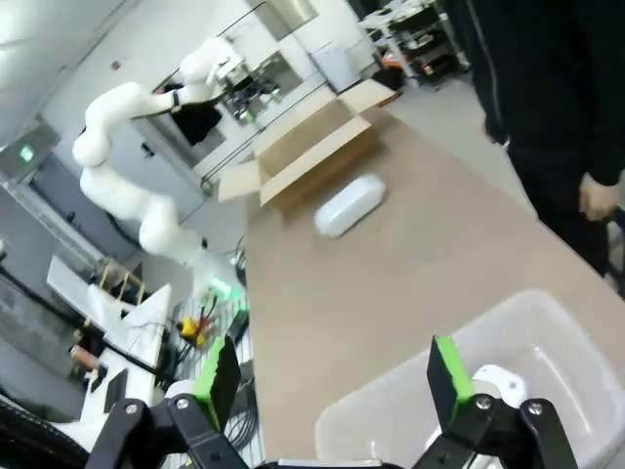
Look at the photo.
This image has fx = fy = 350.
- Work out how far the bin at 391,421 is from the camera's viewpoint.
- about 1.5 ft
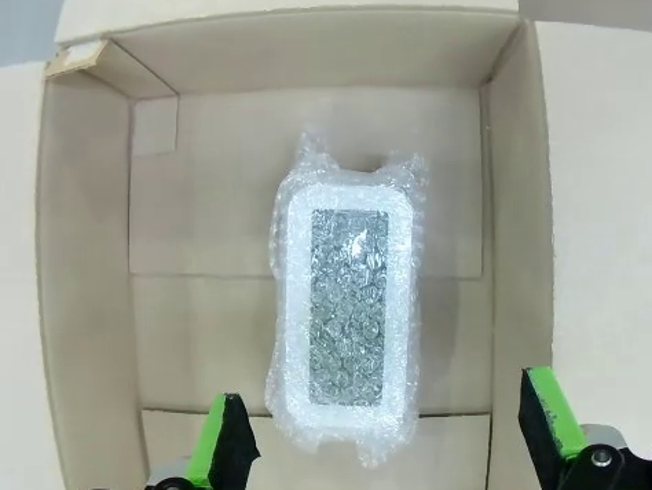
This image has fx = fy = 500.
- Work out how far the surface at 484,439 is from the camera's viewpoint.
- about 1.0 ft
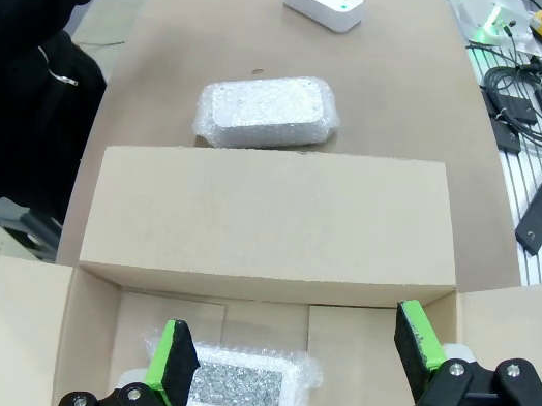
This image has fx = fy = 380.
- Work out how far the bare white clock at 322,0 is from the camera's viewpoint.
- about 1.8 ft
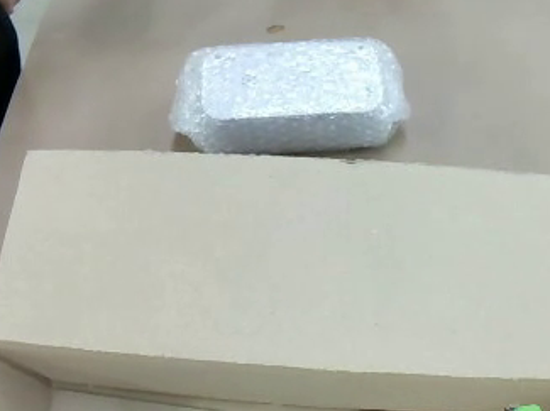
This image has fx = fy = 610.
- Work out how far the open cardboard box at 288,271 is from the camera's viewpoint.
- about 1.0 ft
